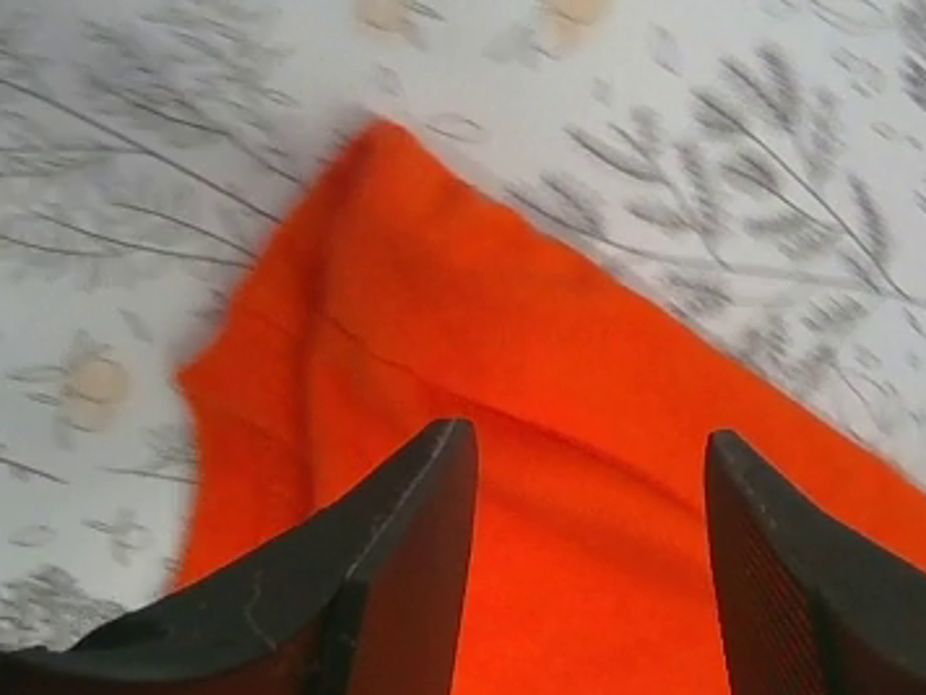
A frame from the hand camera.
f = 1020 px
Relative to the camera, the orange cloth at (407, 303) sits at a depth of 9 inches.
To reach the orange cloth at (407, 303), the hand has to go left.
